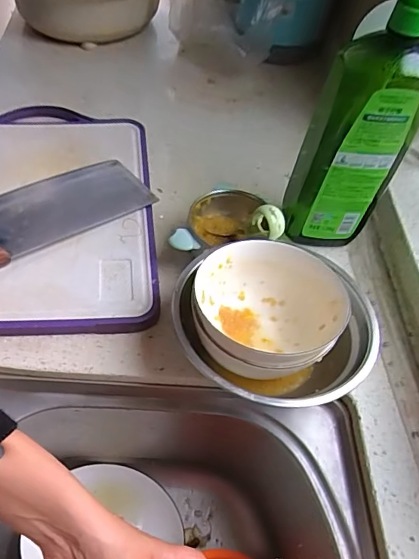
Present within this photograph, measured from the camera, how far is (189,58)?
3.061 feet

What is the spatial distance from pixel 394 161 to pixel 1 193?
45.6 centimetres

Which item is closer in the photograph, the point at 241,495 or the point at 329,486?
the point at 329,486

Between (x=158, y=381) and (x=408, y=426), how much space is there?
250 mm

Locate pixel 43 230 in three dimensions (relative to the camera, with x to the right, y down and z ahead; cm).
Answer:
(-20.3, -5.6, 53.7)

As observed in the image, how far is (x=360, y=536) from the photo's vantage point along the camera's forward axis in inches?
15.64

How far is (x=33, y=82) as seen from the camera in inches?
32.96

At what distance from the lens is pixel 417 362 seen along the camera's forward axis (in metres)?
0.503

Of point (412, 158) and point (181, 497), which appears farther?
point (412, 158)

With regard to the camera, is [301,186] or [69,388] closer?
[69,388]

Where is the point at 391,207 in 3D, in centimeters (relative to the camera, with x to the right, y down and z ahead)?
(21.9, -8.0, 62.4)

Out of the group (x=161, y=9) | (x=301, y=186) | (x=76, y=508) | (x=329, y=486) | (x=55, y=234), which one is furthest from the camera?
(x=161, y=9)

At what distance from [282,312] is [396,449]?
172 mm

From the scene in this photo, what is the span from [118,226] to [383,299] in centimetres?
32.9

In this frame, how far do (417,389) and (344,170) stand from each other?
0.242 meters

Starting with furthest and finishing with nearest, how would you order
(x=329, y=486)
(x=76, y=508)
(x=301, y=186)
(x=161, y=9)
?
(x=161, y=9) → (x=301, y=186) → (x=329, y=486) → (x=76, y=508)

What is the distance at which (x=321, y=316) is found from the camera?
0.452 metres

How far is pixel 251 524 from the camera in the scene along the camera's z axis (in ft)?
1.773

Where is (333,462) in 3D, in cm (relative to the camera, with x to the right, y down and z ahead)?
(12.3, 18.6, 44.5)

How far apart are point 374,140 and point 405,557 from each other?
1.271ft

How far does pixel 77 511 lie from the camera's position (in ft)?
0.873

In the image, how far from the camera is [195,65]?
913 millimetres

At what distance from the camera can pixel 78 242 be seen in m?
0.534
